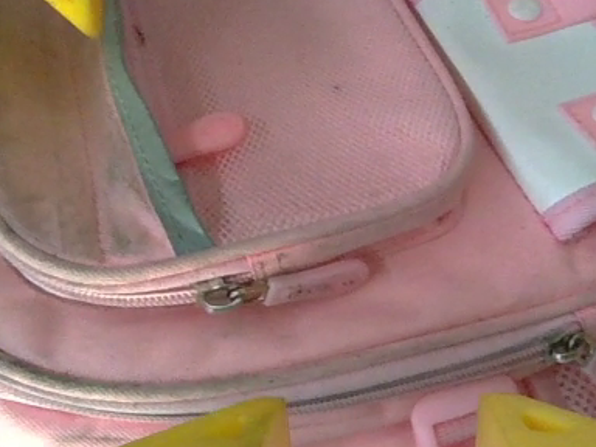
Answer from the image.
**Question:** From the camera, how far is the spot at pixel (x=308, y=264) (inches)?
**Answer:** 6.6 inches

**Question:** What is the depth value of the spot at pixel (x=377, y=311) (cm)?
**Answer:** 17.1 centimetres

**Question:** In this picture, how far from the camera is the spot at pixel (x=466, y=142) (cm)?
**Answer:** 18.0 centimetres

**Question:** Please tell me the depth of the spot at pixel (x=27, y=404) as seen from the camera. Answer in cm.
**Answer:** 16.6 centimetres

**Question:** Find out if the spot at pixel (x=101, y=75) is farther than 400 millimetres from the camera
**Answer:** no

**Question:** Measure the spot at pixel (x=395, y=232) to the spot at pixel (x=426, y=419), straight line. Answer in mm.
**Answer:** 52 millimetres

